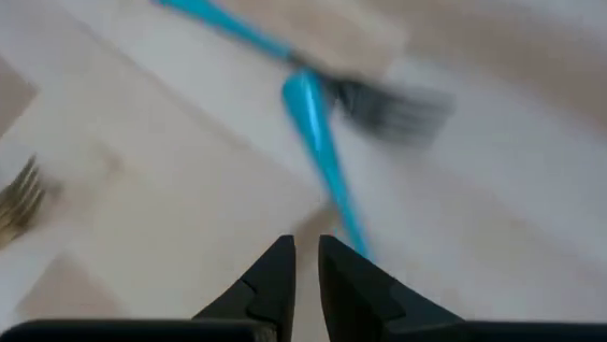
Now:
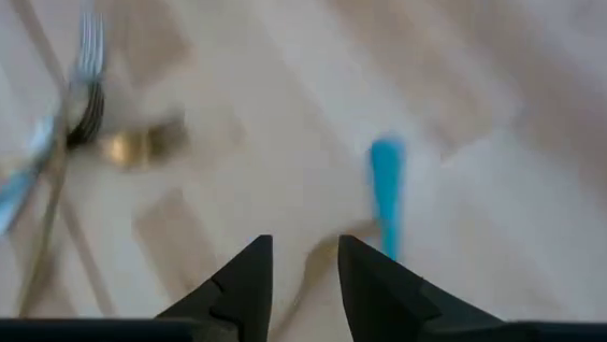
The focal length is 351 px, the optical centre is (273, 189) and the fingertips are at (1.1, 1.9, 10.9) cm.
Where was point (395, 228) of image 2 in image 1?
[352, 211]
